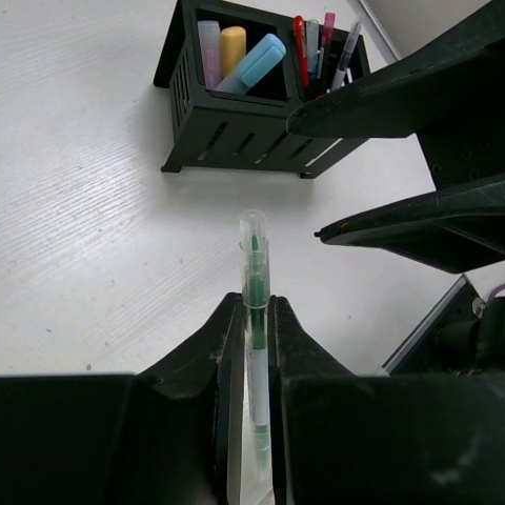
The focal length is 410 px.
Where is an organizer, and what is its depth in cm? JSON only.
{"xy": [223, 130], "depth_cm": 36.0}
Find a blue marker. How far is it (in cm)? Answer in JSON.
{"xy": [267, 53], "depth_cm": 34.5}
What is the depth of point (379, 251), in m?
0.54
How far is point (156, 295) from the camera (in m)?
0.40
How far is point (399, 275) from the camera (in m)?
0.54
